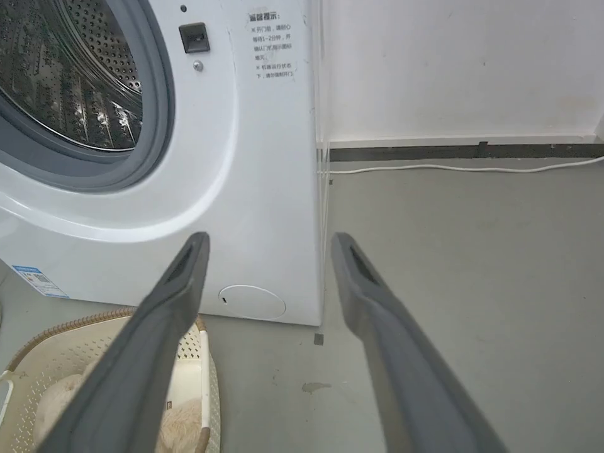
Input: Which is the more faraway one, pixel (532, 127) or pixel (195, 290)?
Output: Pixel (532, 127)
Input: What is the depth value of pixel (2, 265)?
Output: Approx. 0.724 m
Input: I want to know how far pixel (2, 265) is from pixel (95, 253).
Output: Approx. 0.551 m
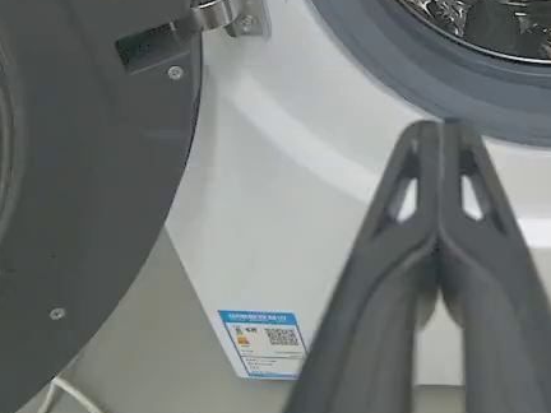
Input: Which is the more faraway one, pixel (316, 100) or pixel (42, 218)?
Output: Pixel (316, 100)
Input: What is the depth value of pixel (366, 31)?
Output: Approx. 0.377 m
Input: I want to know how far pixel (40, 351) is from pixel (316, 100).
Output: Approx. 0.215 m
